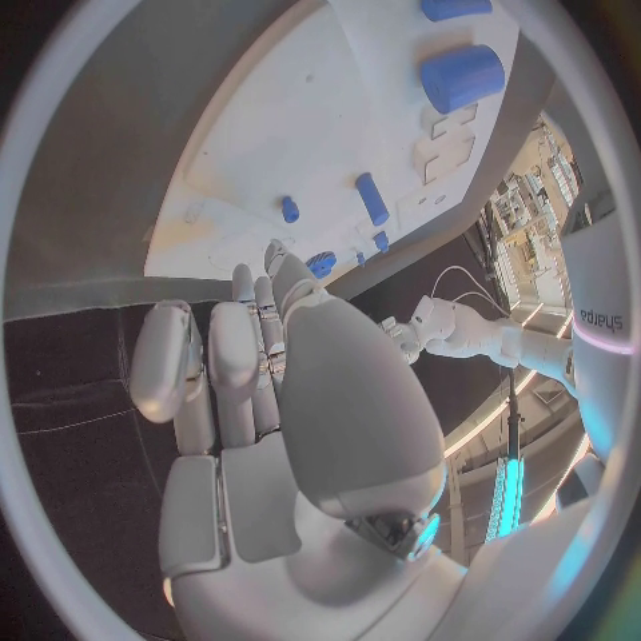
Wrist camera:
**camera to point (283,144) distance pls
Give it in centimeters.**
Around 10.7 cm.

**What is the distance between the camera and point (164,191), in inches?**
It's 3.6 in away.

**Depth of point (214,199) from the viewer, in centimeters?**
Approximately 12.3 cm.

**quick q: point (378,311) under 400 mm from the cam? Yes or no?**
no

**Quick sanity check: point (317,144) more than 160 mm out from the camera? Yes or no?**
no

